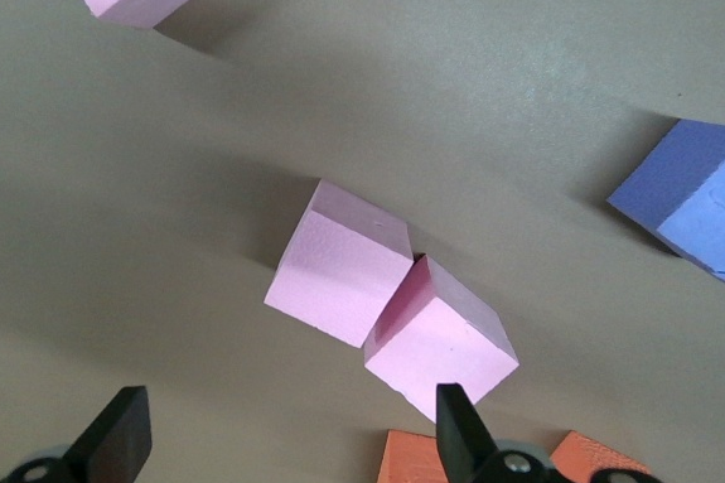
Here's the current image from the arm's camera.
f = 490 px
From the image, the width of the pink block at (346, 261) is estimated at 59 millimetres.
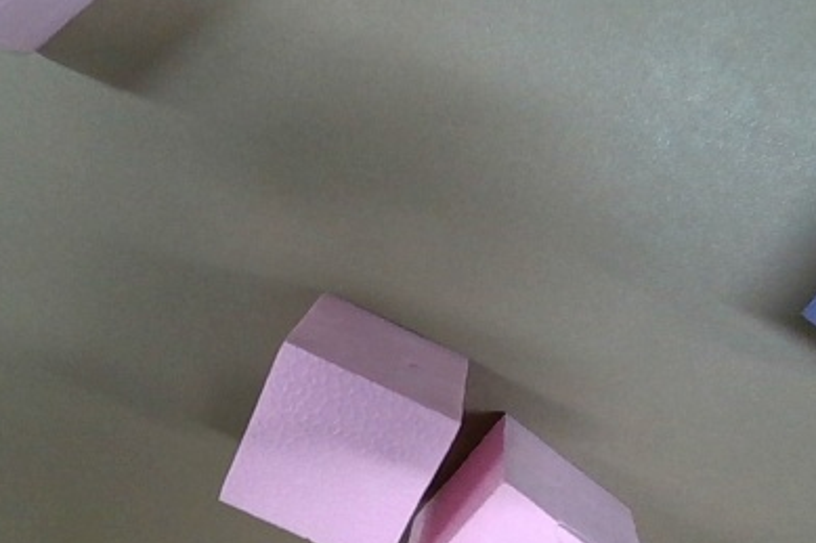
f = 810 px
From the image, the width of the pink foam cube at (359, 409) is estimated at 58 millimetres.
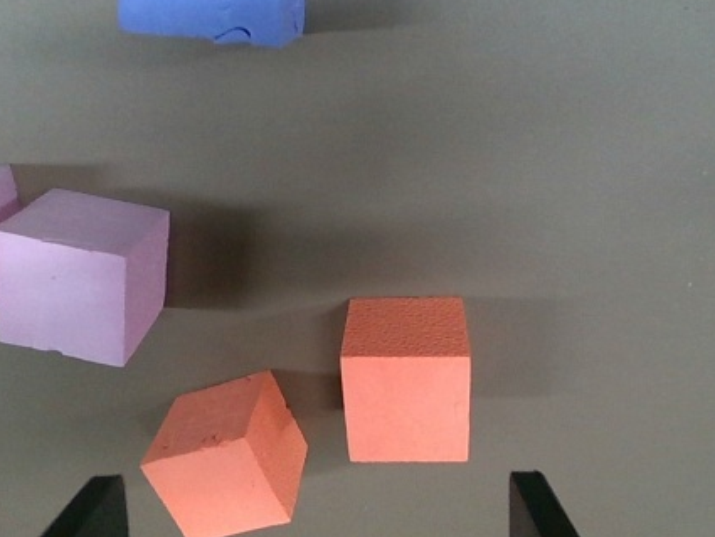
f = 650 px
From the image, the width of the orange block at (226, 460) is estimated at 87 millimetres.
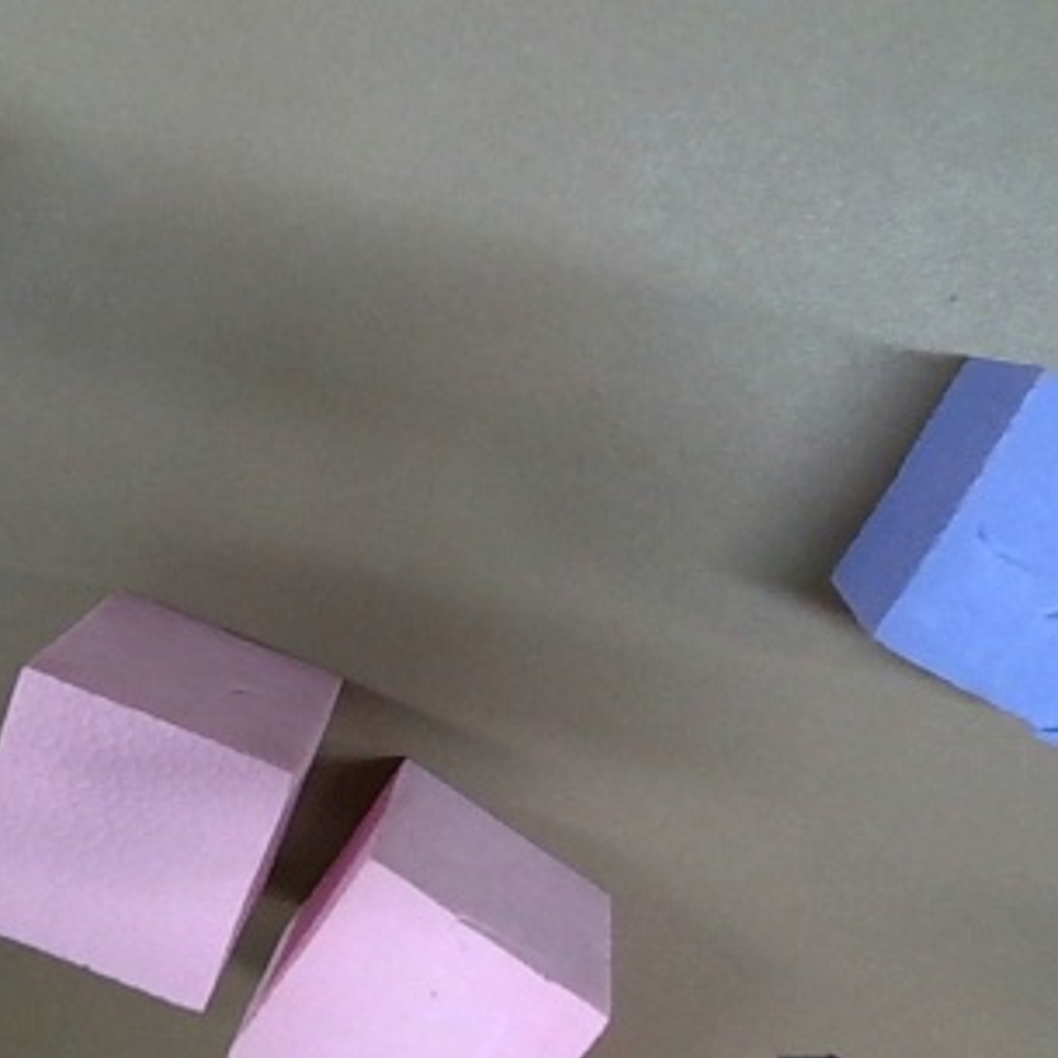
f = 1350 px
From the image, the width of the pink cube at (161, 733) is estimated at 59 millimetres.
